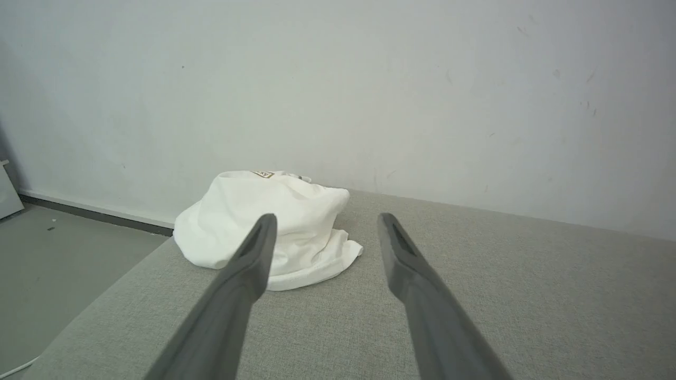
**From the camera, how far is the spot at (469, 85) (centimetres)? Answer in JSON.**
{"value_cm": 53.5}

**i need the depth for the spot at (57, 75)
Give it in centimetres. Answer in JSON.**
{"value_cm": 77.6}

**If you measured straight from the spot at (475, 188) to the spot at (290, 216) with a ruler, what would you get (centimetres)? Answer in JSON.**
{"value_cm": 50.2}

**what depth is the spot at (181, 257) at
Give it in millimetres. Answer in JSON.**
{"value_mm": 337}

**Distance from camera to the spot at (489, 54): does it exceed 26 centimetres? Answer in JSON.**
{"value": true}

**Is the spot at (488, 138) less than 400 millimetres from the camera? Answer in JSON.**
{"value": false}

